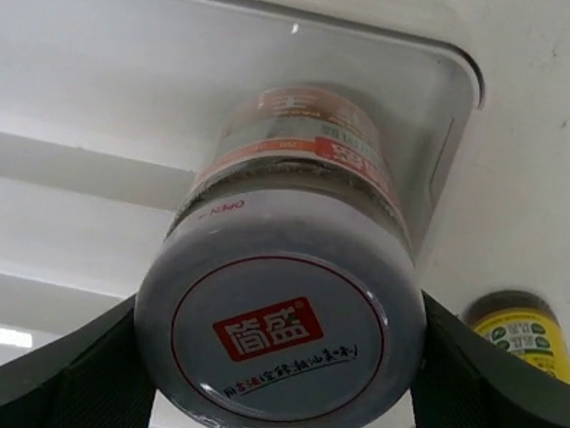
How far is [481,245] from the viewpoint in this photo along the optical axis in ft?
0.801

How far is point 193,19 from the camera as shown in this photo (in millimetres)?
203

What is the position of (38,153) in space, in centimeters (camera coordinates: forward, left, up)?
(24.1, 10.3, 2.5)

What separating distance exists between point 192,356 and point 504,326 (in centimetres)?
16.4

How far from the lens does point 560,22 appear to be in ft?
0.631

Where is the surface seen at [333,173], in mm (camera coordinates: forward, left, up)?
(125, -11, 9)

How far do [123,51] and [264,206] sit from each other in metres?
0.131

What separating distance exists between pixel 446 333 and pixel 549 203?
148mm

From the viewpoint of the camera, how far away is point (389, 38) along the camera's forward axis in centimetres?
16.7

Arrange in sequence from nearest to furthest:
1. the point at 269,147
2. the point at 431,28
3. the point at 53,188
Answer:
1. the point at 269,147
2. the point at 431,28
3. the point at 53,188

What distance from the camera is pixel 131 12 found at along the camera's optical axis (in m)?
0.205

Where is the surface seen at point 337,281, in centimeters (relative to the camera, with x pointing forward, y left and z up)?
(10.8, -1.0, -1.3)

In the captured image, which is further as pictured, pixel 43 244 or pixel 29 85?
pixel 43 244

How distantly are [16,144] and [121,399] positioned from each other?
164 mm

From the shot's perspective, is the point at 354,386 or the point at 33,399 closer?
the point at 33,399

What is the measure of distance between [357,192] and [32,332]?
24.4cm

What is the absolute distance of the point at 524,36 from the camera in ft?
0.644

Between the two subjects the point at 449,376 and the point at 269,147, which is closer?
the point at 449,376

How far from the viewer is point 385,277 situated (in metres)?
0.109

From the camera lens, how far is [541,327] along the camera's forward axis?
9.19 inches

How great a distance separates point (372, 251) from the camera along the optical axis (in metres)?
0.108

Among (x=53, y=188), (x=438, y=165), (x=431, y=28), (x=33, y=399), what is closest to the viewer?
(x=33, y=399)

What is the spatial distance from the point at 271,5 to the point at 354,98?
5.9 cm
